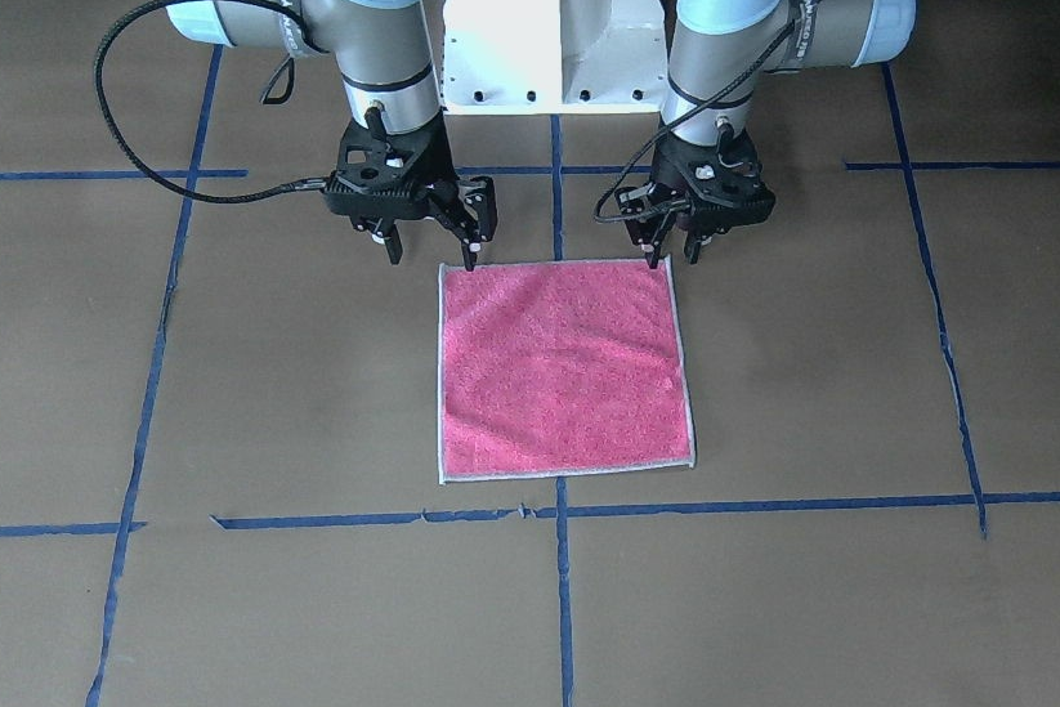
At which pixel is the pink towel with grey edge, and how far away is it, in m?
(549, 367), 0.888 m
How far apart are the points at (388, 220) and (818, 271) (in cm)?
45.1
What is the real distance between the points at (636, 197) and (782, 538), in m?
0.352
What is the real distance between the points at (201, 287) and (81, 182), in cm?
20.4
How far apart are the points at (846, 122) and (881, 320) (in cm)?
26.9
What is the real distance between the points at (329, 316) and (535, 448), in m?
0.261
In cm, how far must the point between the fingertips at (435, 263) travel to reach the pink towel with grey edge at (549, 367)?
15.8
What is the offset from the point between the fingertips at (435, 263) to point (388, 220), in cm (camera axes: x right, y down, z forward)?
-3.2, -3.0, -6.3
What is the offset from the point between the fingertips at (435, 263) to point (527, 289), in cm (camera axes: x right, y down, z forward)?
9.1, 2.3, 2.0
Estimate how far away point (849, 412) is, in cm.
88.6
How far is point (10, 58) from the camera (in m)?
1.021
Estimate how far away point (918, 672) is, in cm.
78.4
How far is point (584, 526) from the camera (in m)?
0.824
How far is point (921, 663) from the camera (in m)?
0.788
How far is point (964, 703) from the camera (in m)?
0.779
